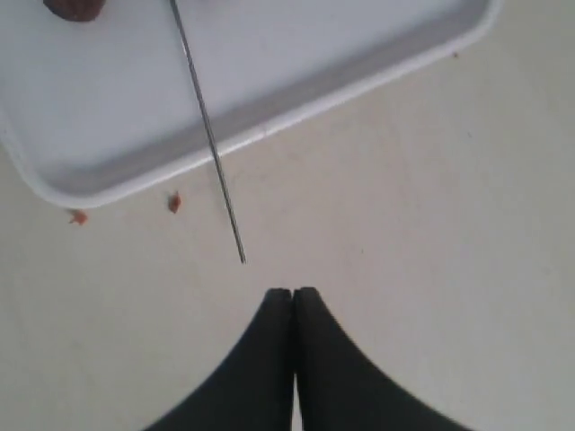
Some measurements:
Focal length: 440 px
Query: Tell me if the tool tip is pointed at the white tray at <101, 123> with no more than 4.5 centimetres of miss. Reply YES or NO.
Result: NO.
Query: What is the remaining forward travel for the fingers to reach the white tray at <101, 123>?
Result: Still 123 millimetres.
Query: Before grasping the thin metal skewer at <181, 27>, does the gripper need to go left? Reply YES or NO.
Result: YES.
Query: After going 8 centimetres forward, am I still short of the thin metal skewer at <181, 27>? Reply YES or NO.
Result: YES.
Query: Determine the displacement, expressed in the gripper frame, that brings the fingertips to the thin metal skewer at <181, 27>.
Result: The gripper should go 52 millimetres to the left, 76 millimetres up and 138 millimetres forward.
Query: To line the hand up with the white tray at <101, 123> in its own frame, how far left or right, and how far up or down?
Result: To line the gripper up with the white tray at <101, 123> in its own frame, it should move 93 millimetres to the left and 30 millimetres up.
